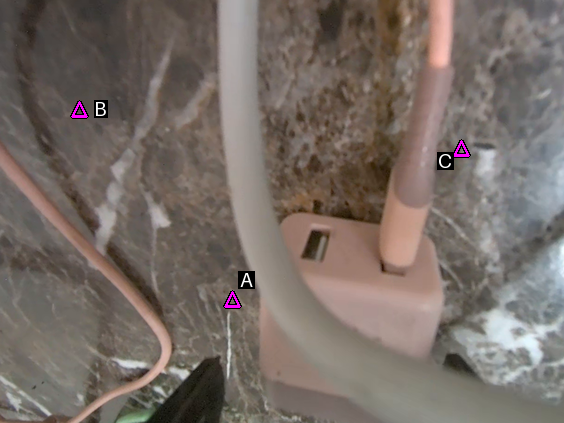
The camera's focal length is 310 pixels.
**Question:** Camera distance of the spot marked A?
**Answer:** around 11 centimetres

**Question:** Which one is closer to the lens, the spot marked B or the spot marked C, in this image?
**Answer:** the spot marked C

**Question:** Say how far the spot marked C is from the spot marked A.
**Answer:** around 9 centimetres

